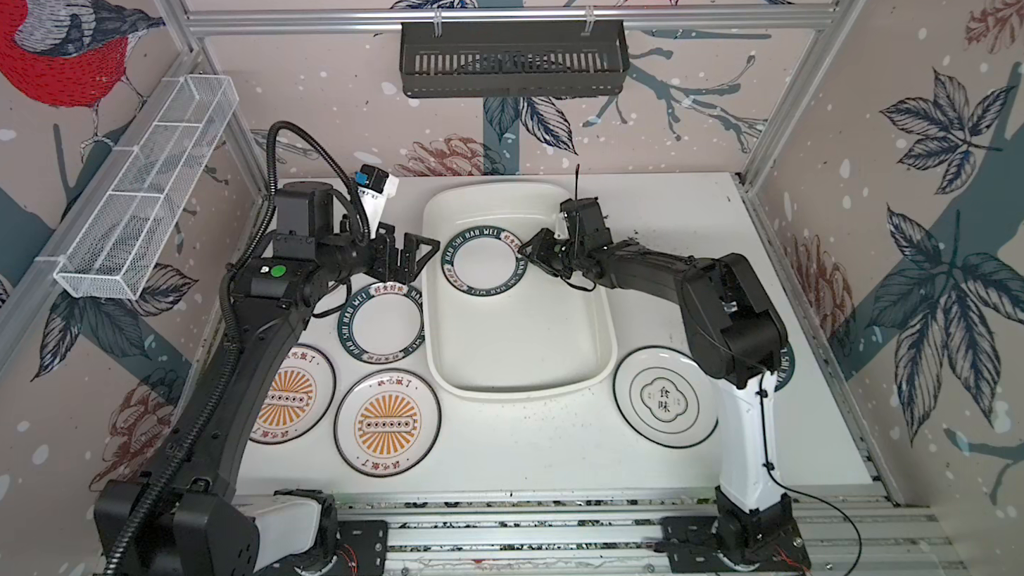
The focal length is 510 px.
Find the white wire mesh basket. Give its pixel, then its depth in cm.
(117, 249), 71.8 cm
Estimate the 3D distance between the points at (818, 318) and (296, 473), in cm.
102.4
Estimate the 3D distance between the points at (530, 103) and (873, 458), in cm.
90.6
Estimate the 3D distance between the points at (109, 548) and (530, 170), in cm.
102.7
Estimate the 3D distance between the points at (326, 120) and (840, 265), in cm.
107.1
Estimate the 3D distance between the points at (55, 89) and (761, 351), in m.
0.965
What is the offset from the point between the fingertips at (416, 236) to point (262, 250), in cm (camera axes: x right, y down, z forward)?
-15.4, 1.1, -18.1
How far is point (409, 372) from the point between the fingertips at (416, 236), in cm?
28.8
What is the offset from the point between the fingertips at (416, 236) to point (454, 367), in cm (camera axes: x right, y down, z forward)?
5.0, 24.1, 15.7
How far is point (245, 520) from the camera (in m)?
0.436
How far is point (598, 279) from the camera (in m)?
0.819
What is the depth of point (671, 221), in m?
1.186
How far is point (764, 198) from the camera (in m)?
1.244
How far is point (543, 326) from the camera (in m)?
0.976
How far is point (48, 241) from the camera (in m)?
0.660
